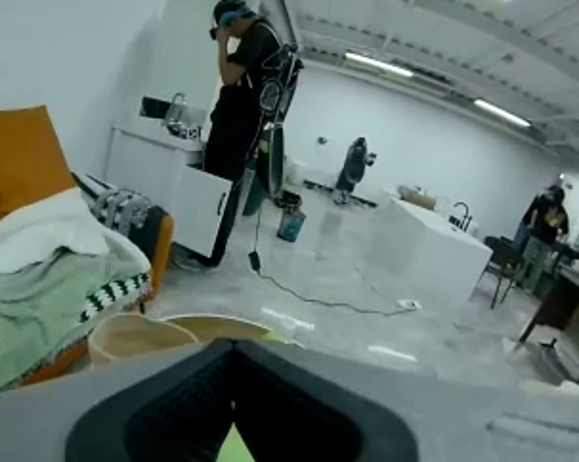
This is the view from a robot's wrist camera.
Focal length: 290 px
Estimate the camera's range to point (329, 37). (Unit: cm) 404.4 cm
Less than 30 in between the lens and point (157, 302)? Nope
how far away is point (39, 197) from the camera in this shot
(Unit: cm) 74.3 cm
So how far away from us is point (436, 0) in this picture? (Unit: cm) 240.5 cm
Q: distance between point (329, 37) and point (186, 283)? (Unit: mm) 4343 mm
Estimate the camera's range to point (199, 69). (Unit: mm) 2323 mm
